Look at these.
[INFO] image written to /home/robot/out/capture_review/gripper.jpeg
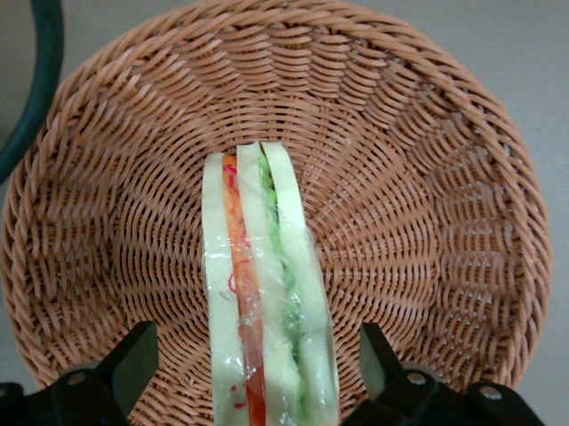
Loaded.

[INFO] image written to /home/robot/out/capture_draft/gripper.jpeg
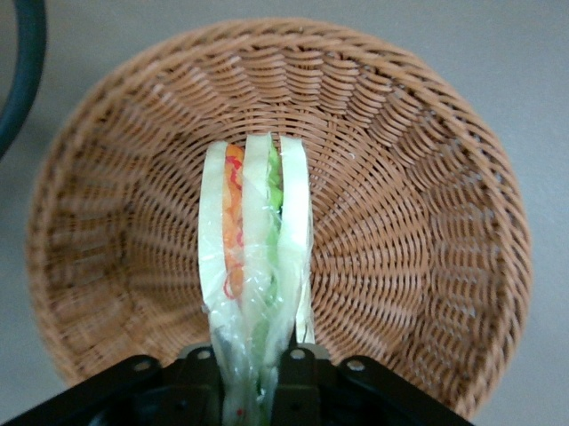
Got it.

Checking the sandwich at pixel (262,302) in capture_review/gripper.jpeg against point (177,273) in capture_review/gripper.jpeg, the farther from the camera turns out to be point (177,273) in capture_review/gripper.jpeg.
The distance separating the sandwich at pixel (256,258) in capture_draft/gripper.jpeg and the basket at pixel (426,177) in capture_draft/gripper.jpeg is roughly 134 millimetres.
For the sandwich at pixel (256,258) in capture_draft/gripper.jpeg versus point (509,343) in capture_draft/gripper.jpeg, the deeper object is point (509,343) in capture_draft/gripper.jpeg.
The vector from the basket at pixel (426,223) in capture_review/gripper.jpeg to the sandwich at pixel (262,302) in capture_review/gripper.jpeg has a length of 128 millimetres.
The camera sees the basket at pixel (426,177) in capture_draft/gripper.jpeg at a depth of 215 millimetres.
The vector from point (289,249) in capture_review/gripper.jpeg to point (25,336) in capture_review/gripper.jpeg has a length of 159 millimetres.
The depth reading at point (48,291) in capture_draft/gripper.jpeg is 208 millimetres.
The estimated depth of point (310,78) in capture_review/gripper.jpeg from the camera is 195 millimetres.
